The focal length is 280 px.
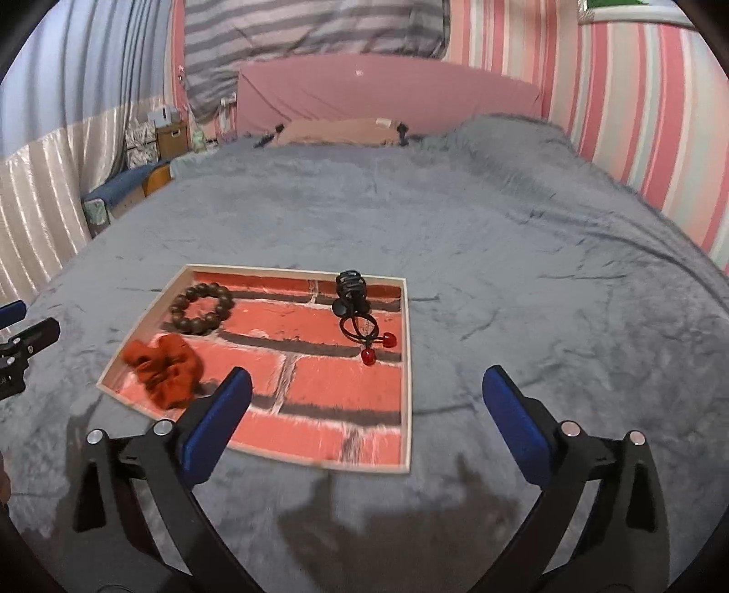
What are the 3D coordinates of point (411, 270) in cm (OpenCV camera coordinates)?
(7.3, -3.2, 43.5)

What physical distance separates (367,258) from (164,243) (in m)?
0.436

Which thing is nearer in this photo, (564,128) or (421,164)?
(421,164)

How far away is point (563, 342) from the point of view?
0.301 metres

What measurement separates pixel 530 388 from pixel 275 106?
1.876 m

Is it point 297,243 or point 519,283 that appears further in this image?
point 297,243

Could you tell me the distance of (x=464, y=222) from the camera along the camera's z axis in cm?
58.5

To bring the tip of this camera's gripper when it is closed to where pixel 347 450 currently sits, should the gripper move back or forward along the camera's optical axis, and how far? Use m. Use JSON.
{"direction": "forward", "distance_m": 0.087}

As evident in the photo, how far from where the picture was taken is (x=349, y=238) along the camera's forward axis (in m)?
0.501

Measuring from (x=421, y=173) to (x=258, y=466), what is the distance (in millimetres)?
902

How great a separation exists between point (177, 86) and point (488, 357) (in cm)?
249.6

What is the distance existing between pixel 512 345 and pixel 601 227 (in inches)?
15.00

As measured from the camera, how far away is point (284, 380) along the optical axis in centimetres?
27.1

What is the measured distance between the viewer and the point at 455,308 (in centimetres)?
36.7

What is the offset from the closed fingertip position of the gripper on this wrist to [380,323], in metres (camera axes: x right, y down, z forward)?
(0.018, 0.003, 0.211)

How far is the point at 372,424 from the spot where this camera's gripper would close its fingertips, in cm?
13.8

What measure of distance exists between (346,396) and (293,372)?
6.2 centimetres

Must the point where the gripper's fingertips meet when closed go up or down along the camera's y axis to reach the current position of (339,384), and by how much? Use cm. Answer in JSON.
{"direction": "down", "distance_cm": 5.8}

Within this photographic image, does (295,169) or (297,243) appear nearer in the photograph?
(297,243)

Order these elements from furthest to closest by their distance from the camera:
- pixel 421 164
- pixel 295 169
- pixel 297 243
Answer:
1. pixel 421 164
2. pixel 295 169
3. pixel 297 243

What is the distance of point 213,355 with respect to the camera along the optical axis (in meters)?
0.286

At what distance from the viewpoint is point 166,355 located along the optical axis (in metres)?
0.231

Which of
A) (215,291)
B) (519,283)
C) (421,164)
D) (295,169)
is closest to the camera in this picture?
(215,291)

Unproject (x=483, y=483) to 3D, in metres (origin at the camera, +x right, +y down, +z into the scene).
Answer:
(0.103, 0.167, 0.186)

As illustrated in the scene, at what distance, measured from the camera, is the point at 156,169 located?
4.544 ft

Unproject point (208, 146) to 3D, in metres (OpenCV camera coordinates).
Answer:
(-1.104, -1.019, 1.581)

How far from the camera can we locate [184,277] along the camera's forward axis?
0.365 metres
